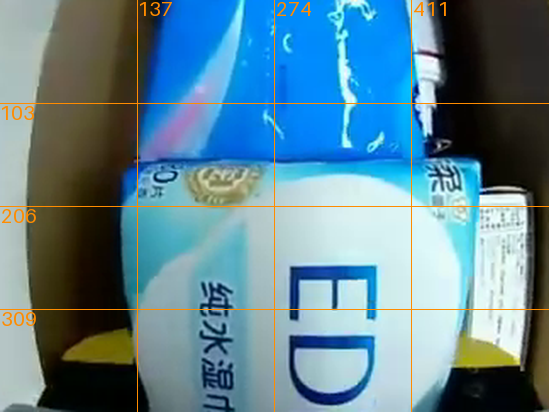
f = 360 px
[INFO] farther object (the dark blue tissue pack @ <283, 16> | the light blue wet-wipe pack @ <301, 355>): the dark blue tissue pack
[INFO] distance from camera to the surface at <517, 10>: 0.09 meters
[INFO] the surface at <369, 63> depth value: 0.11 meters
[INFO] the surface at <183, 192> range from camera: 0.09 meters
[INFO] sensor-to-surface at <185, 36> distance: 0.11 meters
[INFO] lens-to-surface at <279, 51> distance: 0.11 meters
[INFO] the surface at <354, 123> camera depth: 0.11 meters
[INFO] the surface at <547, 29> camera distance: 0.08 meters
